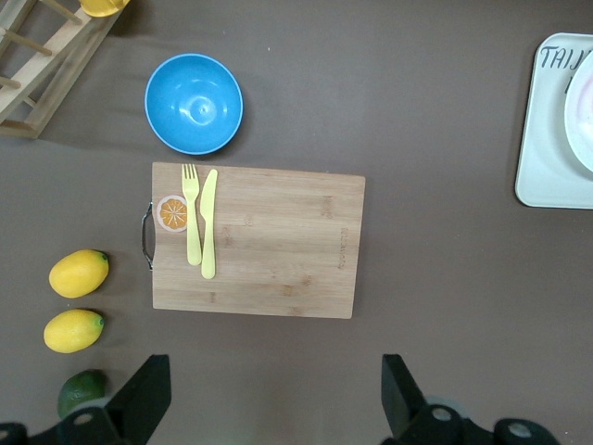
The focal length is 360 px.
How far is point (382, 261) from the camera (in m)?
0.60
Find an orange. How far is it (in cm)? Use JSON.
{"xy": [171, 210], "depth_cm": 55.6}
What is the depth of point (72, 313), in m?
0.56
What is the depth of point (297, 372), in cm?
62.7
